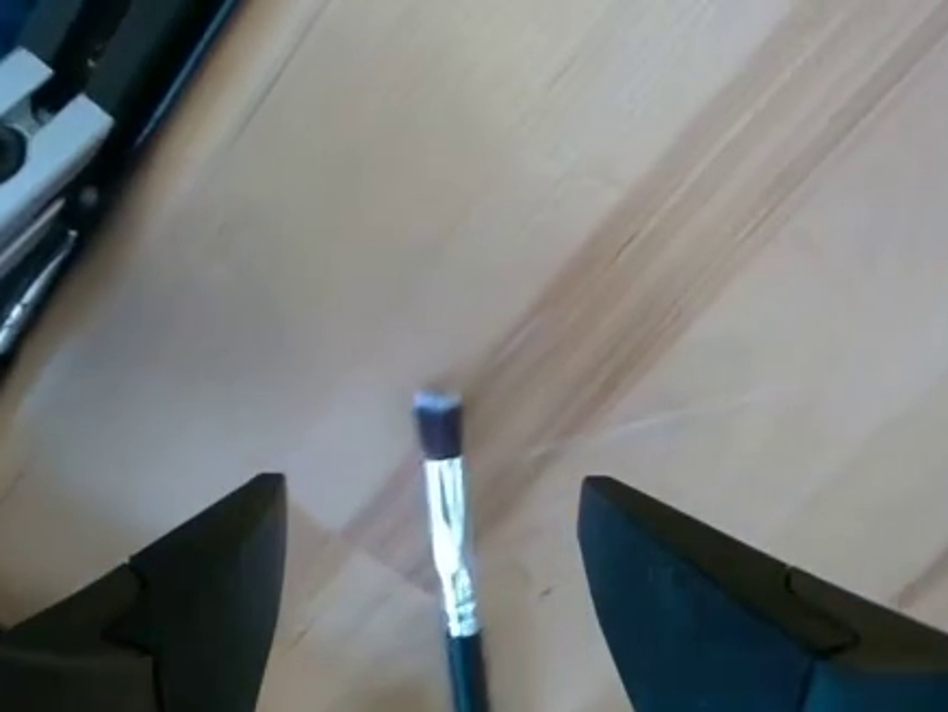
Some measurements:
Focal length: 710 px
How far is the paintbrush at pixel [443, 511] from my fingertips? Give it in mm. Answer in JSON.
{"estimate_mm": 34}
